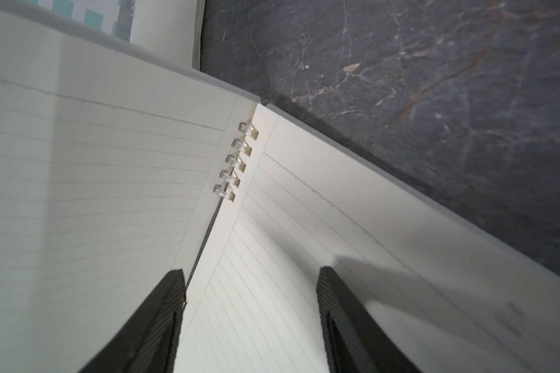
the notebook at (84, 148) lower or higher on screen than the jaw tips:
Higher.
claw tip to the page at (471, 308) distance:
69 mm.
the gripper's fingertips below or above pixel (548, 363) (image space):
Above.
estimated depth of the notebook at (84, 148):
95 mm.
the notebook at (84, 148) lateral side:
Left.
